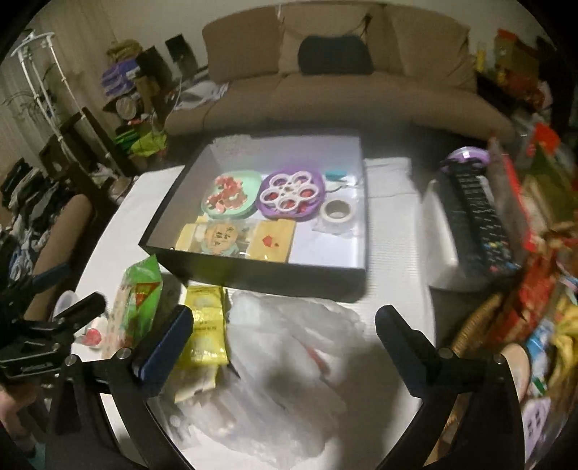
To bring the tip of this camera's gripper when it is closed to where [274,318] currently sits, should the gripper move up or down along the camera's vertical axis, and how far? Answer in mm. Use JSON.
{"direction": "down", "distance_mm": 65}

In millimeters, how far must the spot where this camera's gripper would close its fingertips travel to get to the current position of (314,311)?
150

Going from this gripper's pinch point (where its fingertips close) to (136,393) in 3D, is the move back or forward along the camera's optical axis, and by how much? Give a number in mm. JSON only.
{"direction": "back", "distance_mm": 78}

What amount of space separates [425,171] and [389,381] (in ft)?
1.399

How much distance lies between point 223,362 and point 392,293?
0.261 meters

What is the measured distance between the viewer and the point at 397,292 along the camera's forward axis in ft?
1.004

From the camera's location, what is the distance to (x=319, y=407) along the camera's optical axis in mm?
197

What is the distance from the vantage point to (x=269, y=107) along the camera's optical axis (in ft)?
2.836

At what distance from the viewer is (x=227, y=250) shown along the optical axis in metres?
0.357

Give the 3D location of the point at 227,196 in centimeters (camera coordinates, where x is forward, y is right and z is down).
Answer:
(45.2, -11.9, -9.0)

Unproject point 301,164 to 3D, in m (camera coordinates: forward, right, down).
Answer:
(0.452, 0.037, -0.160)

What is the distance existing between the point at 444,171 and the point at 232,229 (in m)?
0.373

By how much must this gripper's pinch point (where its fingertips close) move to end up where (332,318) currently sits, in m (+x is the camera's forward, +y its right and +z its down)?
(0.128, 0.059, 0.061)

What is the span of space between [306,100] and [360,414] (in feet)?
3.369

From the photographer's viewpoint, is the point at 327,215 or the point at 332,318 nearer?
the point at 332,318

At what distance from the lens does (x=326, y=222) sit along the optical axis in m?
0.386

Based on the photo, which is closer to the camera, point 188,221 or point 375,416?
point 375,416

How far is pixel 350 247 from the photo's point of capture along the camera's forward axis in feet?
1.192

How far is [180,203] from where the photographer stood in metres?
0.382

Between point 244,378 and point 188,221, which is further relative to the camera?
point 188,221

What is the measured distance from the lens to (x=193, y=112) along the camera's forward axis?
920 millimetres

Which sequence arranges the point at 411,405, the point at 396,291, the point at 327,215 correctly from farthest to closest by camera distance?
the point at 327,215 > the point at 396,291 > the point at 411,405

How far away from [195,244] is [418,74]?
1.362 m

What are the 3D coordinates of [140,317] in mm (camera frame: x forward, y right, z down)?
(284, -228, 124)

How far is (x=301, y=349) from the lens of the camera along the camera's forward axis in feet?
0.783

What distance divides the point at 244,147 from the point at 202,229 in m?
0.196

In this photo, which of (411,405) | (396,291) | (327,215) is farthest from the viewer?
(327,215)
